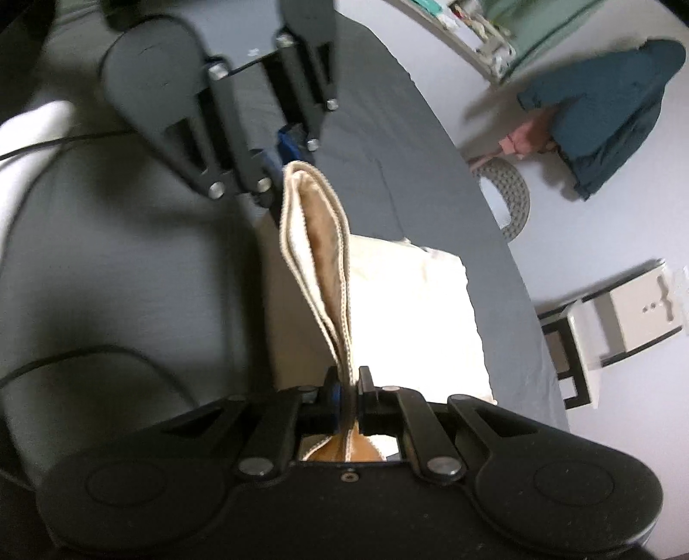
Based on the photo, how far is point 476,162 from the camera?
1435mm

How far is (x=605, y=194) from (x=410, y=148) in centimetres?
132.7

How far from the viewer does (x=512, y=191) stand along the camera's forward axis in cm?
145.0

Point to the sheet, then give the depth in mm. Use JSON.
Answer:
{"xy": [409, 142], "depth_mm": 466}

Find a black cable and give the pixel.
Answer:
(80, 352)

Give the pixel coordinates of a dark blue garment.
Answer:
(611, 112)

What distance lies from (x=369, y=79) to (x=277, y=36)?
474mm

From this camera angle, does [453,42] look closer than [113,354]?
No

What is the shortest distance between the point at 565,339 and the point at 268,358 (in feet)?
3.873

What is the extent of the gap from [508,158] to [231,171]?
1725 millimetres

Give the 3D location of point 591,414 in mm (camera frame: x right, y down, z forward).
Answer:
(1289, 625, 1258)

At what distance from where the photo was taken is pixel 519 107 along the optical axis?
1.189 meters

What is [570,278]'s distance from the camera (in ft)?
4.394

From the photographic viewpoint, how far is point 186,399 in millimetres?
171

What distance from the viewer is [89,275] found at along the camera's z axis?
154mm

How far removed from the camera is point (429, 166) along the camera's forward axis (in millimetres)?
472

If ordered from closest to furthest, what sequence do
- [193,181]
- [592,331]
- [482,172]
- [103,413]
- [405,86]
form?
[193,181] < [103,413] < [405,86] < [592,331] < [482,172]

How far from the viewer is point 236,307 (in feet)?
0.703

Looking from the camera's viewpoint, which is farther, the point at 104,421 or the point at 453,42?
the point at 453,42

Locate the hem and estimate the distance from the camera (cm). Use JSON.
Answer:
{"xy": [327, 267], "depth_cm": 11.8}

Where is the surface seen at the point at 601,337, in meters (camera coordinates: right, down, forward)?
(1.231, 0.197, 1.202)
